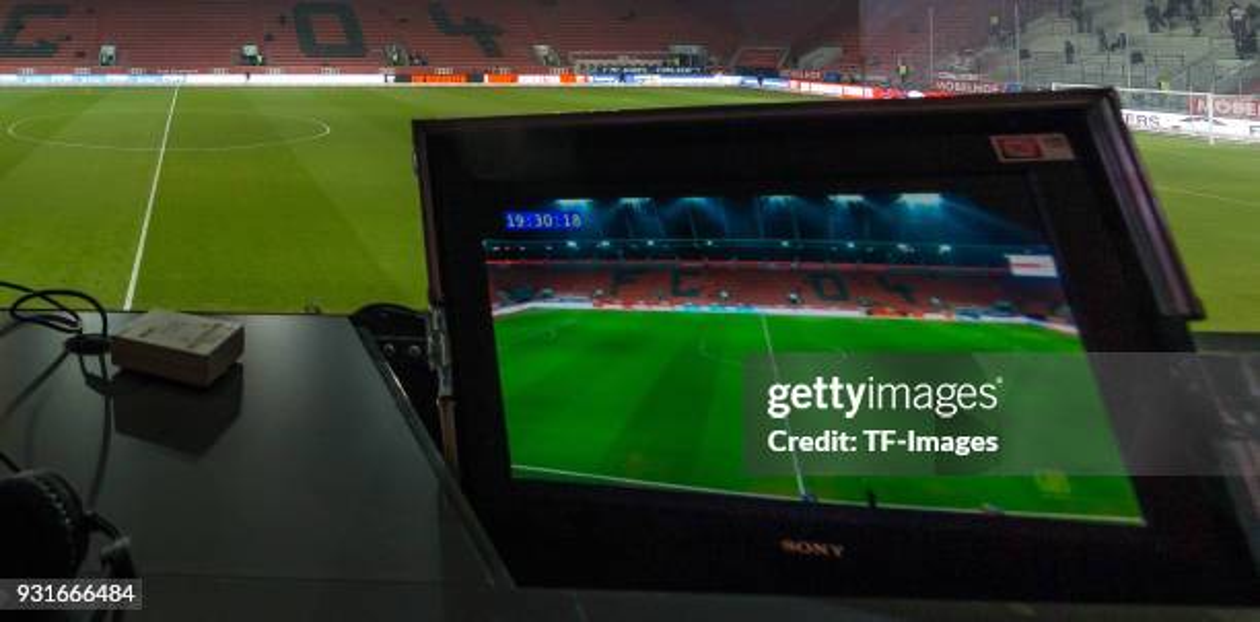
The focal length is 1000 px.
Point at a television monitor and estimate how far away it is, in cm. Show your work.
Location: (797, 266)
Edges: (433, 303), (1186, 347)
Span in the image = sqrt((1186 - 433)**2 + (347 - 303)**2) = 754 px
Physical span ~ 43.4 cm
Depth = focal length * physical span / span in the image = 1000 * 43.4 / 754 = 57.6 cm
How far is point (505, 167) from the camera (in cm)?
60.0
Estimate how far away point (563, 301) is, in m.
0.619
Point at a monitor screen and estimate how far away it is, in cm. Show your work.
Location: (766, 287)
Edges: (495, 330), (1075, 330)
Span in the image = 1075 - 495 = 580 px
Physical span ~ 34.2 cm
Depth = focal length * physical span / span in the image = 1000 * 34.2 / 580 = 59.0 cm
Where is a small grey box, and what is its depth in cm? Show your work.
Location: (180, 347)
Edges: (114, 347), (243, 349)
Span in the image = sqrt((243 - 114)**2 + (349 - 347)**2) = 129 px
Physical span ~ 11.7 cm
Depth = focal length * physical span / span in the image = 1000 * 11.7 / 129 = 90.7 cm
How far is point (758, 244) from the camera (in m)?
0.572
